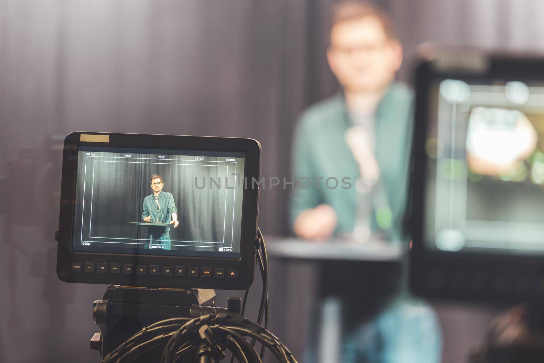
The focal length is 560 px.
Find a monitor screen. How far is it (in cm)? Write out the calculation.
Pixel: (158, 202)
Endpoints: (77, 200), (241, 205)
Size in the image = √((241 - 77)² + (205 - 200)²) = 164 px
Actual size ≈ 15.9 cm
Distance = focal length × actual size / size in the image = 560 × 15.9 / 164 = 54.3 cm
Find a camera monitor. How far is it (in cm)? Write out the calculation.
Pixel: (159, 210)
Endpoints: (61, 209), (255, 212)
Size in the image = √((255 - 61)² + (212 - 209)²) = 194 px
Actual size ≈ 18.6 cm
Distance = focal length × actual size / size in the image = 560 × 18.6 / 194 = 53.7 cm
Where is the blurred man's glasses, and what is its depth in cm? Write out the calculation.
Pixel: (359, 48)
Endpoints: (333, 49), (384, 47)
Size in the image = √((384 - 333)² + (49 - 47)²) = 51 px
Actual size ≈ 11.6 cm
Distance = focal length × actual size / size in the image = 560 × 11.6 / 51 = 127.4 cm
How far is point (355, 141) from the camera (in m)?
1.300
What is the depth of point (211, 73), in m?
1.298
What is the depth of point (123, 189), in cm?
54.5
